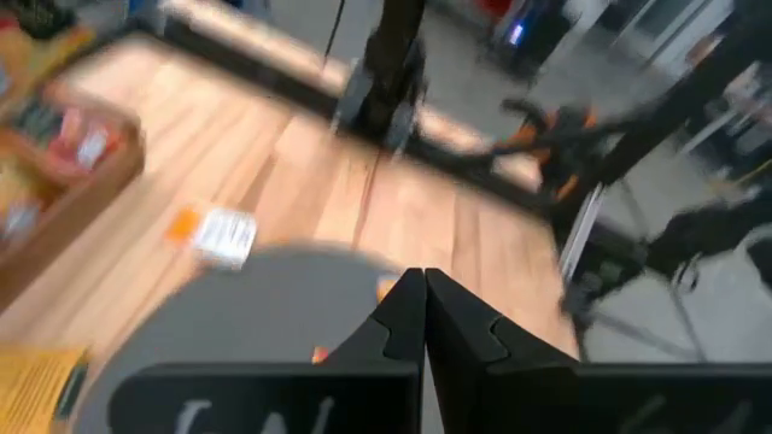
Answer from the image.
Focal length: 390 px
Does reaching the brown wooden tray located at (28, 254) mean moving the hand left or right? That's left.
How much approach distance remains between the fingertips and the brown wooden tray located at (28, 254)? Approximately 16.6 cm.
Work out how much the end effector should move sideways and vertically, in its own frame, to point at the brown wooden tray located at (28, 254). Move the gripper 28.1 cm to the left and 6.8 cm down.
